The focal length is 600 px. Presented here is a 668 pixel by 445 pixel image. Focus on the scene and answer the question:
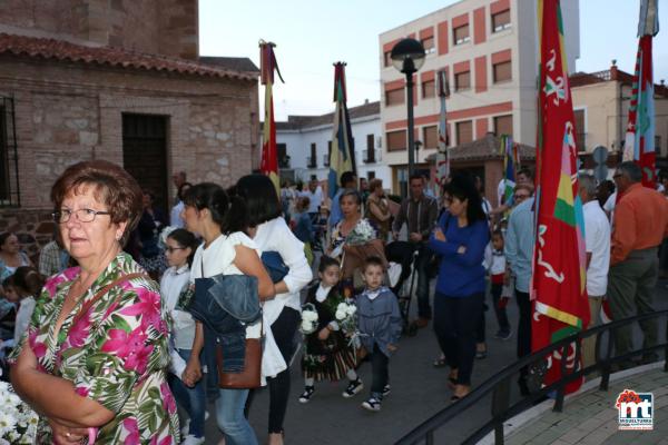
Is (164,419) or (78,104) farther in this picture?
(78,104)

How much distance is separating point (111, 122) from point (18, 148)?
1.90 metres

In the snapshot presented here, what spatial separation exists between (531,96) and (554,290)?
122 feet

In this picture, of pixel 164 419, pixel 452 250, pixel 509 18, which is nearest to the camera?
pixel 164 419

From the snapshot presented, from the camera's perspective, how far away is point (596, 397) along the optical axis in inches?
187

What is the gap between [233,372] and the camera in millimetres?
3242

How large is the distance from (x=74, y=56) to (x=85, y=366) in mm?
11355

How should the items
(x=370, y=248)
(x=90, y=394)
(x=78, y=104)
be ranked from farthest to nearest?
1. (x=78, y=104)
2. (x=370, y=248)
3. (x=90, y=394)

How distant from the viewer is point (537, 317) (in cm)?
452

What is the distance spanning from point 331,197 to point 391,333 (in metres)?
4.44

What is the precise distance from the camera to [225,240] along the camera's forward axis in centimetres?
337

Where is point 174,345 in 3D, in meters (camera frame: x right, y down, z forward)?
(-1.15, 0.88, 4.34)

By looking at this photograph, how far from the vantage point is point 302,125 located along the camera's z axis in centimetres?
6309

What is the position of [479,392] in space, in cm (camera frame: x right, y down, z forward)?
(72, 85, 301)

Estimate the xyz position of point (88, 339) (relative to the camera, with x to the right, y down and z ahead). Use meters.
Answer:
(-0.76, 0.36, 1.87)

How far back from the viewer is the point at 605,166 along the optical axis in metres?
14.7

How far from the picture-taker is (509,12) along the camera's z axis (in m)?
39.2

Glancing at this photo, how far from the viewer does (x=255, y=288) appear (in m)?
3.22

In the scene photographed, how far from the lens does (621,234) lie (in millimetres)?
5590

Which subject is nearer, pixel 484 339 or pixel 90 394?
pixel 90 394

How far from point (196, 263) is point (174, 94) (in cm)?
1068

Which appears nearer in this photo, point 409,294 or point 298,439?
point 298,439

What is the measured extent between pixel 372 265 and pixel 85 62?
9028 mm
